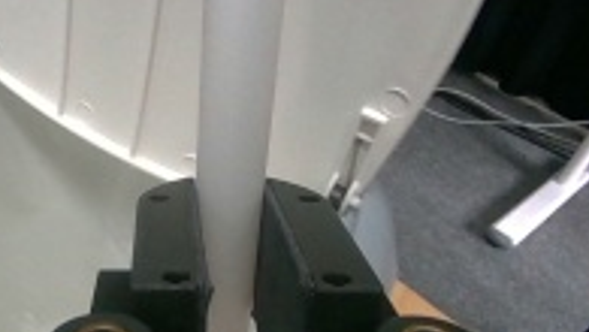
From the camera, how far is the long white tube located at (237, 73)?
10 cm
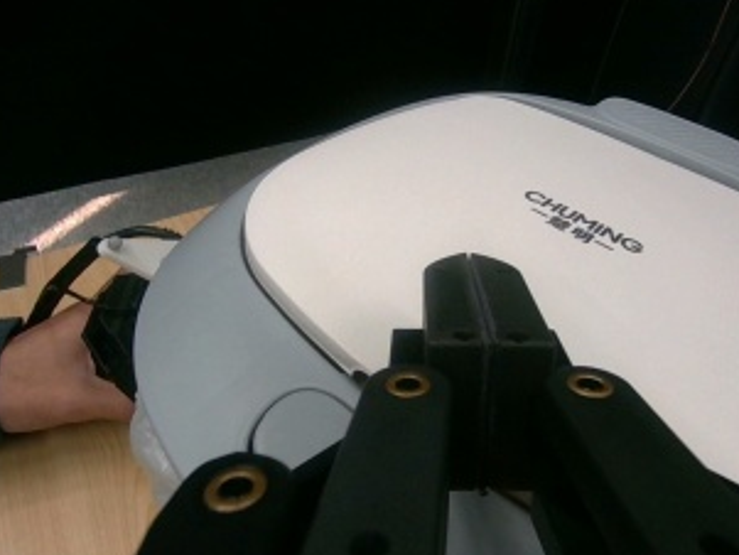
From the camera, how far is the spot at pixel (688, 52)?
126 cm
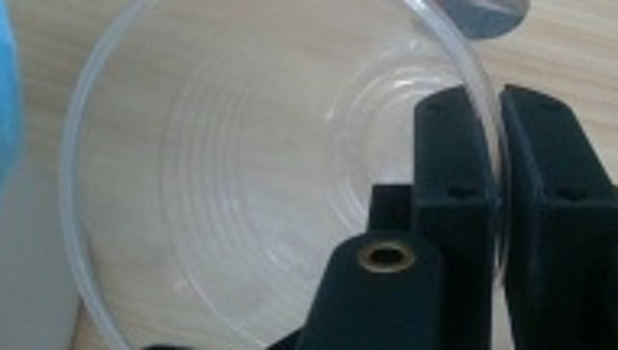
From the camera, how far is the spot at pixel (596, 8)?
31 cm
